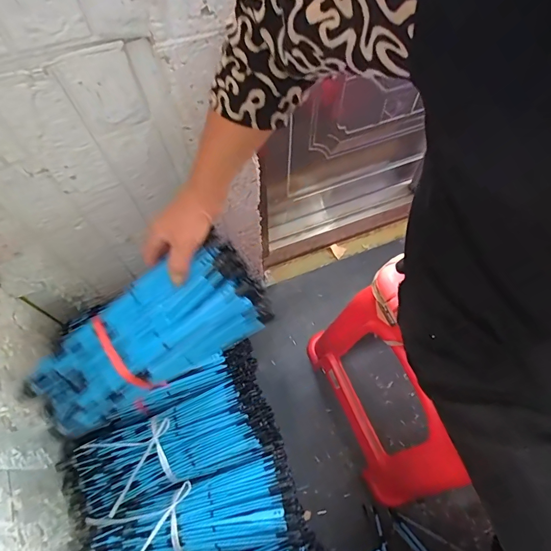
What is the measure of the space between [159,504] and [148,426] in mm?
116

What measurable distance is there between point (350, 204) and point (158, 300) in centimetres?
79.1

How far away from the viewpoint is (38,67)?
0.401 metres

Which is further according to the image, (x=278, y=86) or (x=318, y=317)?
(x=318, y=317)

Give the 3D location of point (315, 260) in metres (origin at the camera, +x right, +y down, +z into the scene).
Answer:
(0.109, -0.041, 1.075)

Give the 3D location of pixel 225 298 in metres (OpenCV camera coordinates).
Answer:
(-0.056, 0.026, 0.443)

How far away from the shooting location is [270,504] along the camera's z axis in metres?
0.569

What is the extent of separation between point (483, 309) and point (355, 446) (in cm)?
68.0

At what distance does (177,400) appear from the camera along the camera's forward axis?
0.651 meters

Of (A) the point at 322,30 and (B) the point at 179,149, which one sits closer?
(A) the point at 322,30

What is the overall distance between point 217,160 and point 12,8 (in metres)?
0.218

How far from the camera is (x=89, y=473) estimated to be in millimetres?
608

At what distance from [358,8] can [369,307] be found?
1.538ft

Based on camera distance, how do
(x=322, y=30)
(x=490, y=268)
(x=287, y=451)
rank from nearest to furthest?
(x=322, y=30) → (x=490, y=268) → (x=287, y=451)

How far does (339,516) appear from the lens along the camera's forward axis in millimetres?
816

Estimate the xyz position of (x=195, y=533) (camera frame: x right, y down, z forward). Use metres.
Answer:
(-0.114, 0.367, 0.560)

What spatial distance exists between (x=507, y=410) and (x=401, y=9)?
30.8cm

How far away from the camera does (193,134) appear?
512 millimetres

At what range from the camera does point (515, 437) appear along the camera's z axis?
0.324 meters

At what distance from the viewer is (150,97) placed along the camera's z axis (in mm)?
476

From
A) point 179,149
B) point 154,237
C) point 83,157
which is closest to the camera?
point 154,237

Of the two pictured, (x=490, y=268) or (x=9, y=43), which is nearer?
(x=490, y=268)

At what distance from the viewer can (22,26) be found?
1.198 ft
